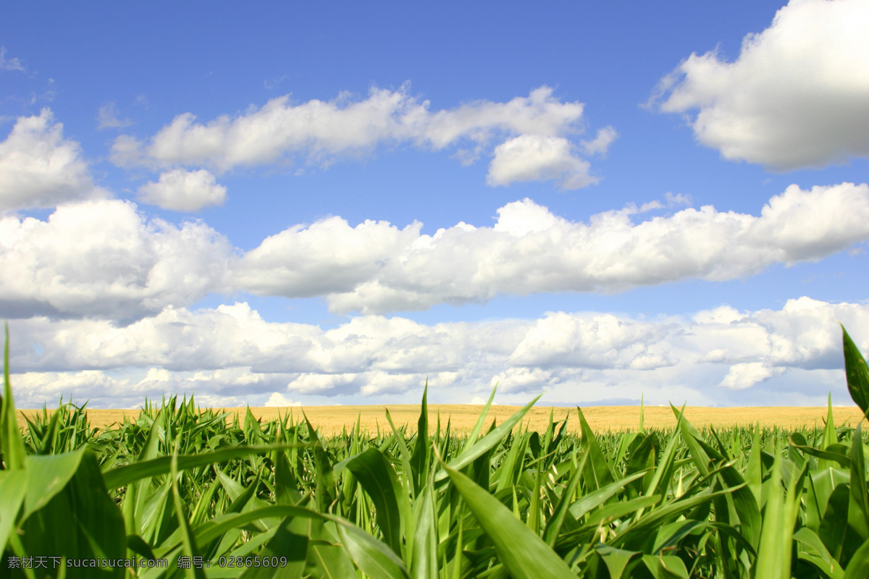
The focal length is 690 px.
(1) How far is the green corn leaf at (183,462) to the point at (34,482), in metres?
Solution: About 0.248 m, straight-line.
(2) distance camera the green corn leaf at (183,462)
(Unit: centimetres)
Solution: That's 130.2 cm.
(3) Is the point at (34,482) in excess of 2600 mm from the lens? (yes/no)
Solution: No.
